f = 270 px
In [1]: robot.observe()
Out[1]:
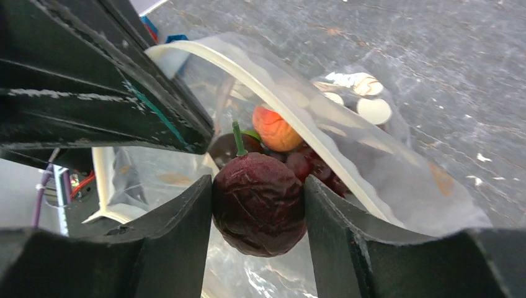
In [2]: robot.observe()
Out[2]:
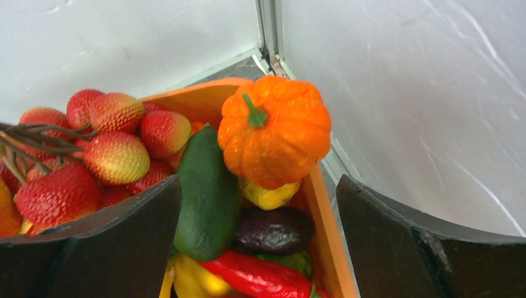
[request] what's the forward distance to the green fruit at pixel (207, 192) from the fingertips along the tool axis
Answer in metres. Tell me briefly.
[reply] 0.013 metres.
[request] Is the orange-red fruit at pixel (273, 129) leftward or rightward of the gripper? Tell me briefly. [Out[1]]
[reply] The answer is right.
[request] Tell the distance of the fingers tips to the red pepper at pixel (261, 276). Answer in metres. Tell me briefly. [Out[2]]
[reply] About 0.096 metres.
